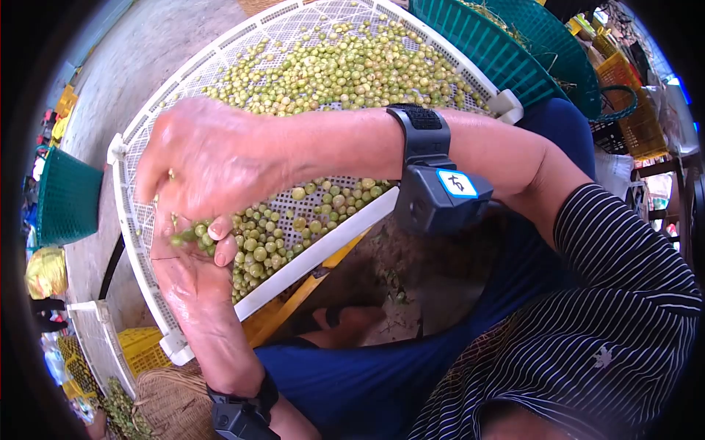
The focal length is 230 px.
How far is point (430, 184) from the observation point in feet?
0.345

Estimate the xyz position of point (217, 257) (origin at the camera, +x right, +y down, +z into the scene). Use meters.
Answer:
(-0.133, 0.022, 0.171)

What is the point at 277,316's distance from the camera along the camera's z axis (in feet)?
1.083

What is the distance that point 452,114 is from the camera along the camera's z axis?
144mm

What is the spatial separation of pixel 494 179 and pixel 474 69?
337mm

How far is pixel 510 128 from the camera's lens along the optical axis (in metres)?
0.143

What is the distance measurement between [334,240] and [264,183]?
18.2 centimetres

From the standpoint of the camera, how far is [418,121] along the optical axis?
12.3 cm

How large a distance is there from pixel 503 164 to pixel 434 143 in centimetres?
6.9

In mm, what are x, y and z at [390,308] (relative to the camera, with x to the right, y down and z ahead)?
(73, 222, 641)

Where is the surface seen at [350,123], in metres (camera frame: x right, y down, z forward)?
(-0.009, -0.060, 0.115)

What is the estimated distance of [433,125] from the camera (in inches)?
4.99

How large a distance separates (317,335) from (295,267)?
163mm

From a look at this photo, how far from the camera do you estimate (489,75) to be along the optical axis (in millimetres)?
320

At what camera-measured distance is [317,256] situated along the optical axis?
0.287 meters

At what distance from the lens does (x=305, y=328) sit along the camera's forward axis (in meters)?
0.611
